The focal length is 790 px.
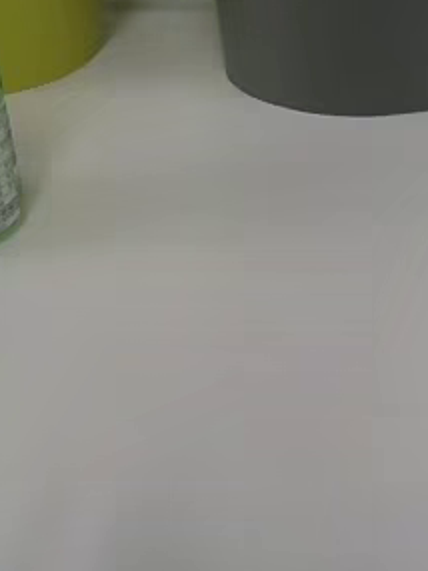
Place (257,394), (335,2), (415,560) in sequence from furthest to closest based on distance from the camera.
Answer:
1. (335,2)
2. (257,394)
3. (415,560)

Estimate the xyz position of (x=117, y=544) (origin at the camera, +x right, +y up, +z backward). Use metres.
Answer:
(-0.025, -0.068, -0.211)

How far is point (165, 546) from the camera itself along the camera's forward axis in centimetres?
21.0

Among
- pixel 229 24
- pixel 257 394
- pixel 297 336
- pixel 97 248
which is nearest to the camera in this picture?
pixel 257 394

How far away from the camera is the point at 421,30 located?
38.4cm

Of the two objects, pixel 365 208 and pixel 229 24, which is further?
pixel 229 24

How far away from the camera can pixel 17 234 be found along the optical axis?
1.091ft

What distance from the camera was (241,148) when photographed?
388 millimetres

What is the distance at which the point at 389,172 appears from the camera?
1.190 feet

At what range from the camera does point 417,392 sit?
0.25 meters

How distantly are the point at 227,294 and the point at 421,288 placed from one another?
7.2 cm

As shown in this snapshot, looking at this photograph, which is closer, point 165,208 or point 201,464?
point 201,464

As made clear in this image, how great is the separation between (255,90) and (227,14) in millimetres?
45

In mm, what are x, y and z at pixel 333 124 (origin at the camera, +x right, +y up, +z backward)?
(62, 85, -407)

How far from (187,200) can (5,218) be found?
80mm

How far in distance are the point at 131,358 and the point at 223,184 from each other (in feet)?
0.40

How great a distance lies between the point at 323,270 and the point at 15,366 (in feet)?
0.39

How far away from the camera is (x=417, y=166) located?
36.7 cm

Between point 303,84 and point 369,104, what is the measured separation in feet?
0.12

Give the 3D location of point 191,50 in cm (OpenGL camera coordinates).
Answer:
(-1.5, 15.4, -50.3)

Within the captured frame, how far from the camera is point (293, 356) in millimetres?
266

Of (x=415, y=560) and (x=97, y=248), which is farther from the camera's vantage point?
(x=97, y=248)

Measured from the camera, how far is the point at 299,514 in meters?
0.22
